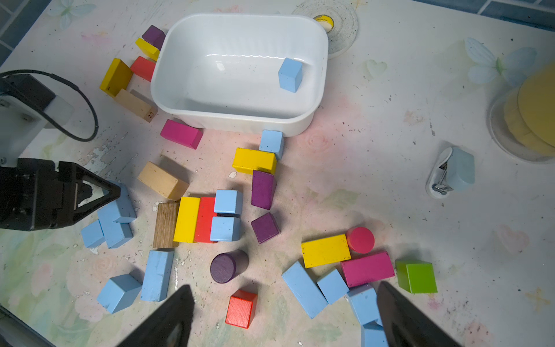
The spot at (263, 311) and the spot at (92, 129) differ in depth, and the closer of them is the spot at (263, 311).
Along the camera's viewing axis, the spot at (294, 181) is 30 centimeters out.
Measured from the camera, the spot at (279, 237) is 28 centimeters away.
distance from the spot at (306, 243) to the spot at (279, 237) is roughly 4 centimeters
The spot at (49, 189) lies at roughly 20 centimeters from the camera.
